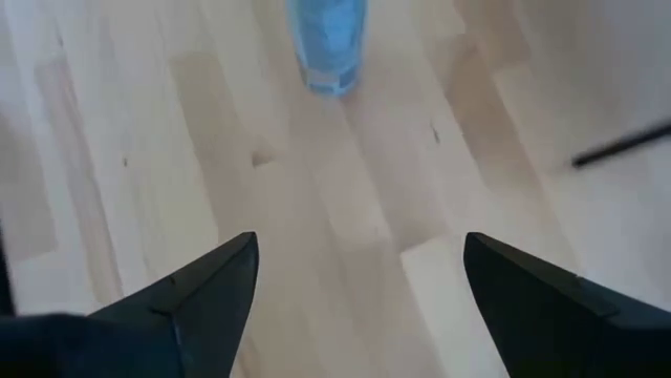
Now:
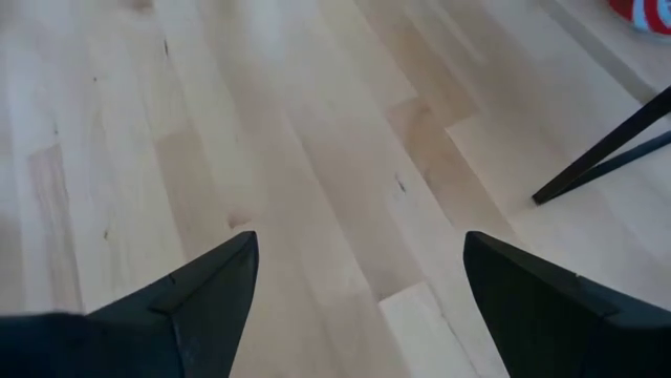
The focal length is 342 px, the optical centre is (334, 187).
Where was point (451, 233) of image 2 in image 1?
[481, 191]
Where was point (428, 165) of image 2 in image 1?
[467, 115]
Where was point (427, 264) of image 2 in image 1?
[452, 219]
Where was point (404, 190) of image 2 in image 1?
[438, 140]
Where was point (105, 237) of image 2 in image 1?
[124, 166]
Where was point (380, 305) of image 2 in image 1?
[401, 255]
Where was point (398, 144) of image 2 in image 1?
[438, 88]
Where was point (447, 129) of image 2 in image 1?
[493, 75]
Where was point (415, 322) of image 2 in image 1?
[434, 275]
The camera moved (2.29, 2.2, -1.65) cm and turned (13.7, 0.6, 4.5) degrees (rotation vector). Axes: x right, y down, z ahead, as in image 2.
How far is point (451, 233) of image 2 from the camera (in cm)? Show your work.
Same point in image 1: (481, 191)
Lens distortion: small
Without the rotation = (481, 191) rotated by (-13.7, -0.6, -4.5) degrees = (484, 262)
Disparity in x = 484 - 451 = 33 px
Pixels from centre = 484 - 334 = 150 px
Depth = (focal length * move right - pixels from centre * move ahead) / disparity = (342 * 2.29 - 150 * (-1.65)) / 33 = (783.18 - (-247.5)) / 33 = 1030.68 / 33 = 31.2 cm
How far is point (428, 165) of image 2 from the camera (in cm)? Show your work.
Same point in image 1: (467, 115)
Lens distortion: small
Without the rotation = (467, 115) rotated by (-13.7, -0.6, -4.5) degrees = (457, 188)
Disparity in x = 457 - 428 = 29 px
Pixels from centre = 457 - 334 = 123 px
Depth = (focal length * move right - pixels from centre * move ahead) / disparity = (342 * 2.29 - 123 * (-1.65)) / 29 = (783.18 - (-202.95)) / 29 = 986.13 / 29 = 34.0 cm
